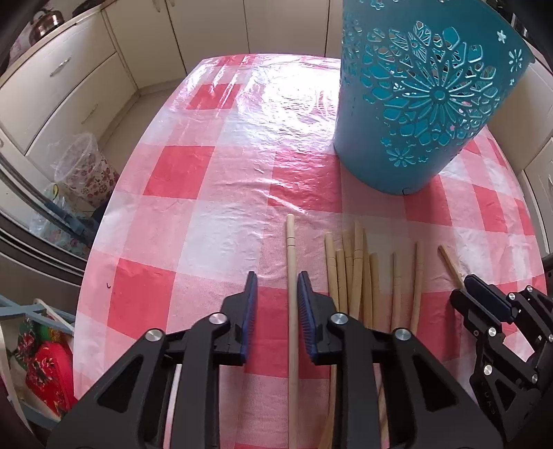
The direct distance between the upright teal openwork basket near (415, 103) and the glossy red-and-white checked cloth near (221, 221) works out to 0.141 meters.
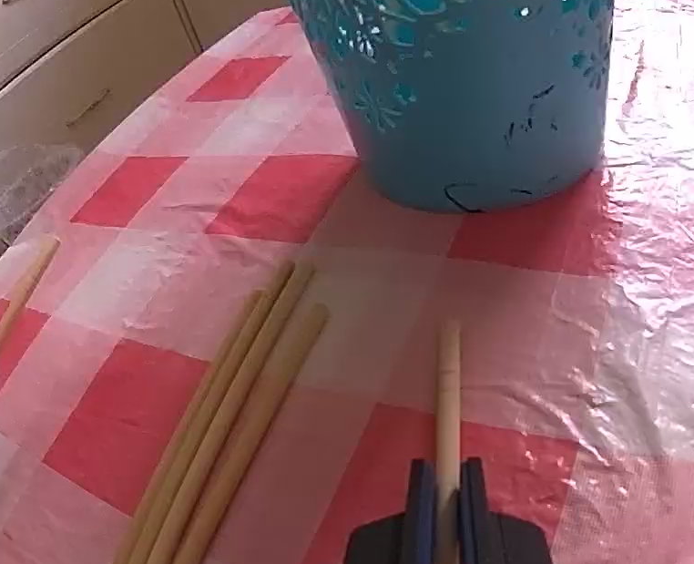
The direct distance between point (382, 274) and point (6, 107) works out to 1.139 meters.
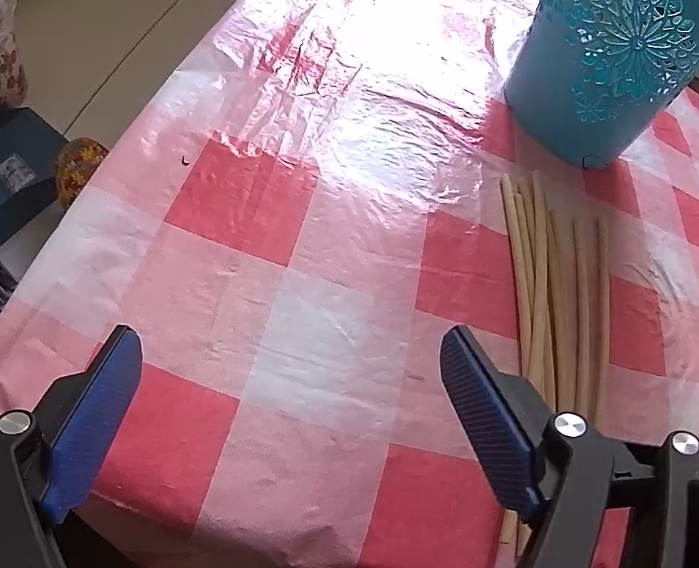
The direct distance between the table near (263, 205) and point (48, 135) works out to 0.700 meters.
